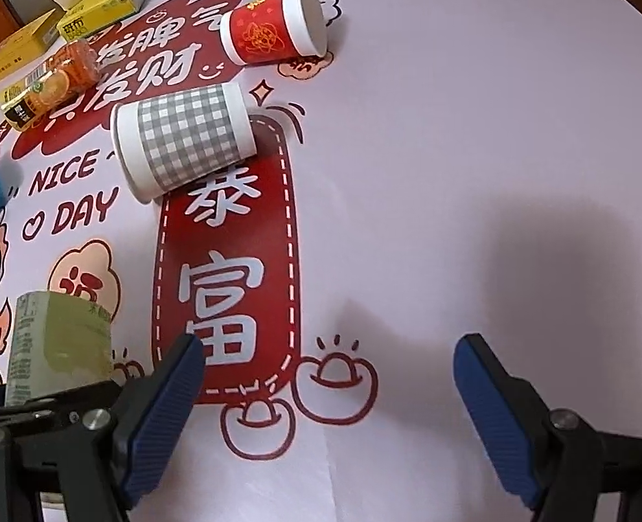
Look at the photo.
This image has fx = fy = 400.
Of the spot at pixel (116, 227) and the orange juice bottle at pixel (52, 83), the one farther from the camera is the orange juice bottle at pixel (52, 83).
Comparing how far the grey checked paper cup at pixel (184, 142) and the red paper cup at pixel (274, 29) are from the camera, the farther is the red paper cup.
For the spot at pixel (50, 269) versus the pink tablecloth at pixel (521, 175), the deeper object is the spot at pixel (50, 269).
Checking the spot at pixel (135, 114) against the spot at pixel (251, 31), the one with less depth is the spot at pixel (135, 114).
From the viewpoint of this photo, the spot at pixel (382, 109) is 27 cm away.
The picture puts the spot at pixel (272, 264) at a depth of 23 cm.
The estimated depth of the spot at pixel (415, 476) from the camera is 16 cm.
